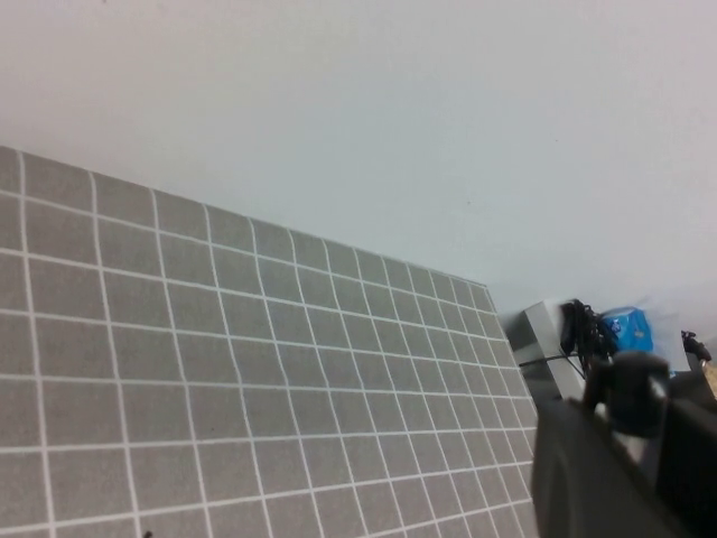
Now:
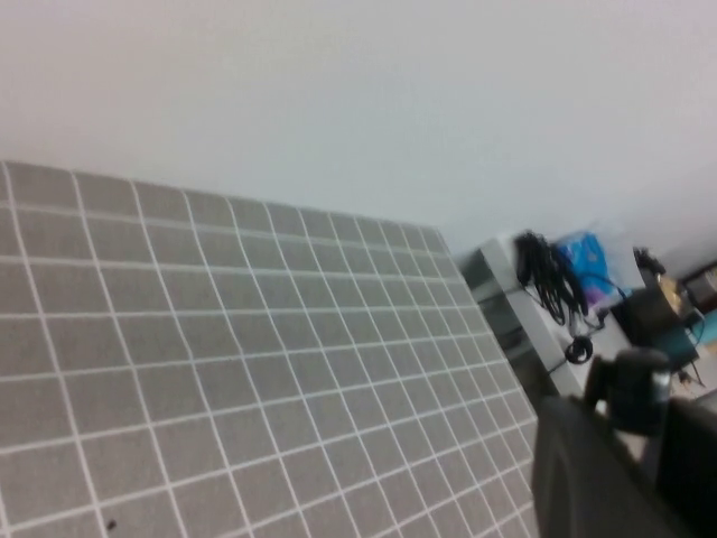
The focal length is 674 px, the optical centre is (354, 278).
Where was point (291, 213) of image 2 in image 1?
[347, 251]
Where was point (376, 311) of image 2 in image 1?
[419, 360]
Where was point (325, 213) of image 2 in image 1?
[379, 257]
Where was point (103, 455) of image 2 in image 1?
[148, 465]
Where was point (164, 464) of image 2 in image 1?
[203, 483]
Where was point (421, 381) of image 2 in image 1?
[456, 437]
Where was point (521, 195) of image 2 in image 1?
[574, 263]
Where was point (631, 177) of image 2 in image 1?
[686, 258]
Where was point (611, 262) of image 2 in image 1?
[657, 341]
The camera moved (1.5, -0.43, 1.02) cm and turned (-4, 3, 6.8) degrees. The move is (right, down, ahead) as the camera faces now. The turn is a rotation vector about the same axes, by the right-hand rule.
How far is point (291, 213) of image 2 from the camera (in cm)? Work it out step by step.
Same point in image 1: (347, 251)
Lens distortion: small
Without the rotation = (347, 251) rotated by (4, -3, -6.8) degrees = (306, 207)
Parallax in x = 306 - 291 = 15 px
Pixels from centre = 306 - 354 = -48 px
Depth = (focal length * move right - pixels from centre * move ahead) / parallax = (674 * 1.5 - (-48) * 1.02) / 15 = (1011 - (-48.96)) / 15 = 1059.96 / 15 = 70.7 cm
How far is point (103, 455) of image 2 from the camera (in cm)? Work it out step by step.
Same point in image 1: (148, 465)
Lens distortion: small
Without the rotation = (148, 465) rotated by (4, -3, -6.8) degrees = (134, 443)
Parallax in x = 134 - 103 = 31 px
Pixels from centre = 134 - 354 = -220 px
Depth = (focal length * move right - pixels from centre * move ahead) / parallax = (674 * 1.5 - (-220) * 1.02) / 31 = (1011 - (-224.4)) / 31 = 1235.4 / 31 = 39.9 cm
